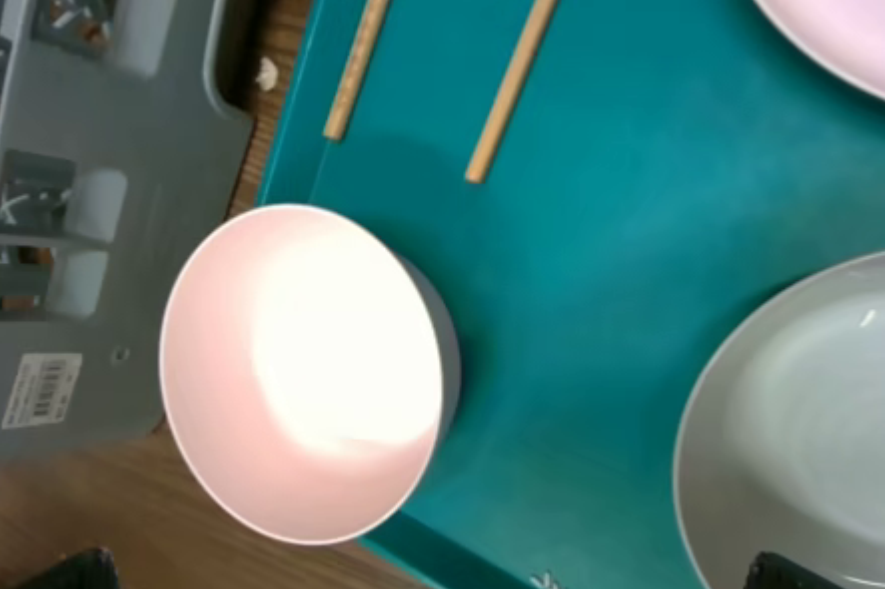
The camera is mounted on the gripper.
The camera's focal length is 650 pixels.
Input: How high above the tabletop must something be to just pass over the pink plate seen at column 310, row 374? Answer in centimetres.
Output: 4.4
